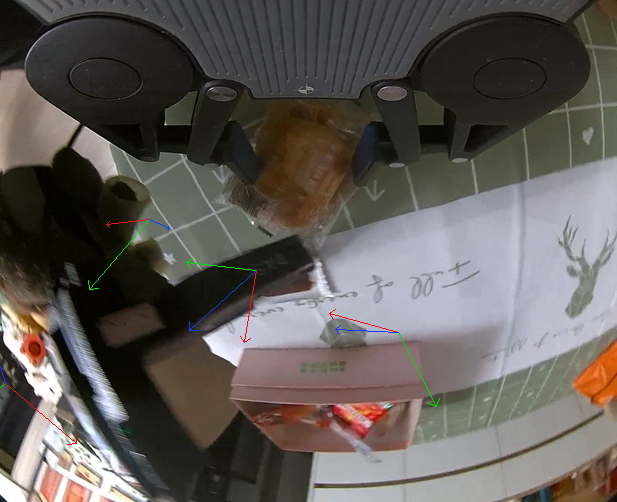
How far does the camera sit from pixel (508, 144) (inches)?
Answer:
Looks like 6.2 inches.
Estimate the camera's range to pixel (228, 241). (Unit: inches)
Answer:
I'd estimate 9.3 inches.
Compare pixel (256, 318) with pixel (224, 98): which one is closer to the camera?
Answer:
It looks like pixel (224, 98) is nearer.
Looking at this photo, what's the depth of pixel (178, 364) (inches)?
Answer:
Approximately 23.8 inches.
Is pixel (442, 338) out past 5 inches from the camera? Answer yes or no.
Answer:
Yes.
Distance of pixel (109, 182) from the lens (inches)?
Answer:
Depth: 5.2 inches.
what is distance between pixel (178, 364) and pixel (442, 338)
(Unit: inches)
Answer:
23.3 inches
